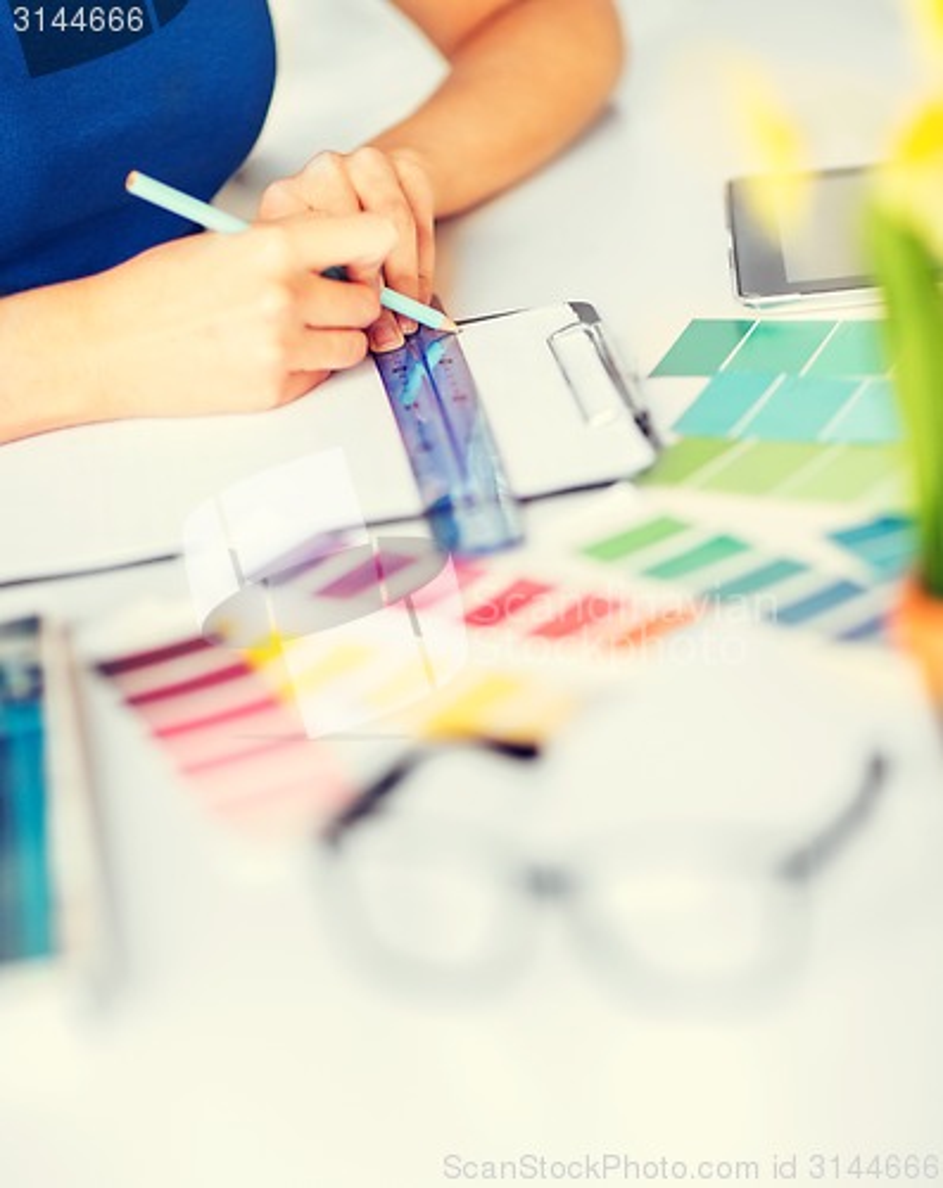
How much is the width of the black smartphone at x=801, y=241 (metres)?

Somewhere near 0.06 metres.

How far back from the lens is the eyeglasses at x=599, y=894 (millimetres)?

Maybe 840 millimetres.

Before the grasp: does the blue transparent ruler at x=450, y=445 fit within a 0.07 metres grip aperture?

yes

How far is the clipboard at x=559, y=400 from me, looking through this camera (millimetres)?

Estimated at 1076 millimetres.

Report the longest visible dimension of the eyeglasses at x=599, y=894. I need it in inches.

My estimate is 6 inches.

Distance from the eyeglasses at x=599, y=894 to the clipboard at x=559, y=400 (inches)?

It comes to 12 inches.

